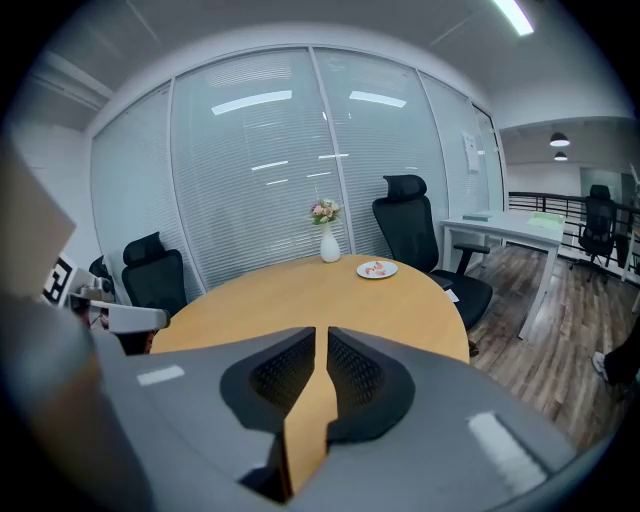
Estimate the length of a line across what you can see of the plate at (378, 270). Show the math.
Physical size ≈ 15.8 cm
Opposite edges: (356, 270), (397, 270)
Size in the image = 397 - 356 = 41 px
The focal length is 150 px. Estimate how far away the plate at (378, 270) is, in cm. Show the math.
Depth = focal length · physical size / size in the image = 150 · 15.8 / 41 = 57.8 cm
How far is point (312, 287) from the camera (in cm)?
55.4
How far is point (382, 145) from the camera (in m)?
0.938
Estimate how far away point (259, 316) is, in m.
0.428
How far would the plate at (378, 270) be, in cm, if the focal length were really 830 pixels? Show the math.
Depth = focal length · physical size / size in the image = 830 · 15.8 / 41 = 319.9 cm
